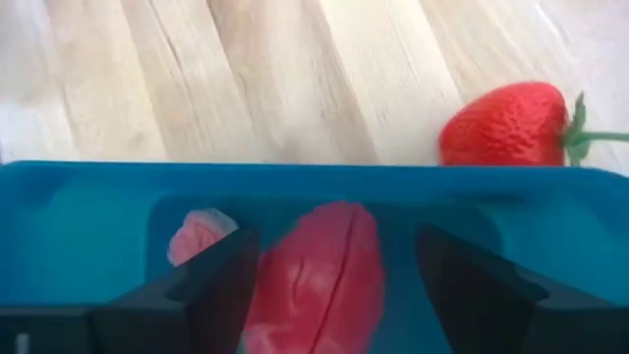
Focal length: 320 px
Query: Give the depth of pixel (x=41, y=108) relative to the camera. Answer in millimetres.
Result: About 187 mm.
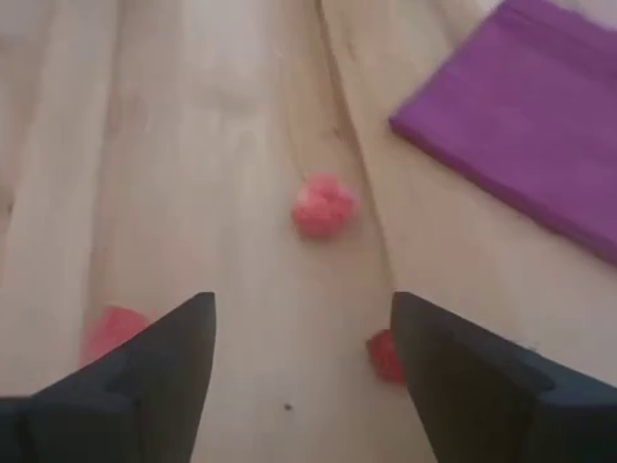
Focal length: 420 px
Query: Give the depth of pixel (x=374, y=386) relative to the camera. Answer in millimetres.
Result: About 162 mm.
